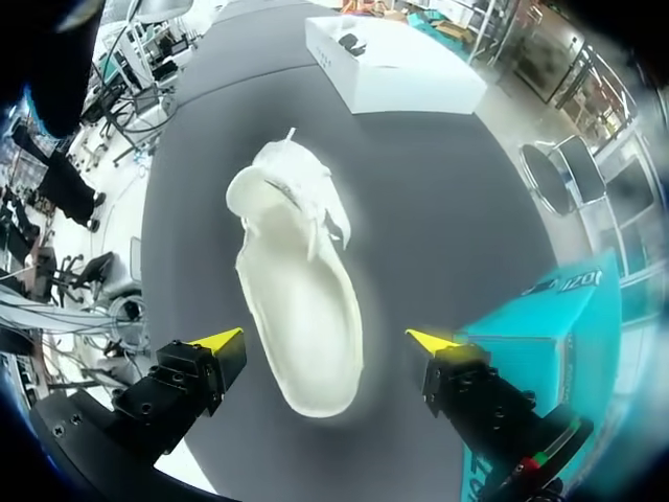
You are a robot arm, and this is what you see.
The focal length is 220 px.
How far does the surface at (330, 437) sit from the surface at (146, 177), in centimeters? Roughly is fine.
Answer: 51 cm
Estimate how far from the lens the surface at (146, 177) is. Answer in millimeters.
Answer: 298 mm
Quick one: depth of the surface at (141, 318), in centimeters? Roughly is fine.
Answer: 23 cm
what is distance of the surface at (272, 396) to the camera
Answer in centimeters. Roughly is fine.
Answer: 21 cm
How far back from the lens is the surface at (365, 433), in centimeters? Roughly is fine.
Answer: 20 cm
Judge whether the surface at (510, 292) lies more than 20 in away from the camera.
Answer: no
